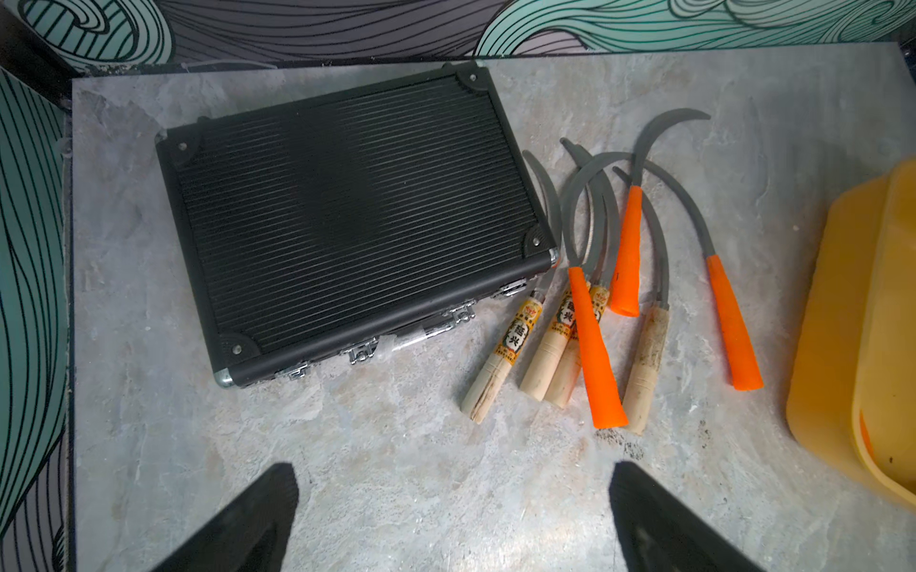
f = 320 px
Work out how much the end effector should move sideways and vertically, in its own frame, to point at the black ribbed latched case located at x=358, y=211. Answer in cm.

Left 7.9 cm, up 2.2 cm.

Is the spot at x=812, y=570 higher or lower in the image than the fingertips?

Lower.

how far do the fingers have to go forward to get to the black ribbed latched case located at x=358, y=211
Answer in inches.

8.2 in.

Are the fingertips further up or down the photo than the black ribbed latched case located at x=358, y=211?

Down.

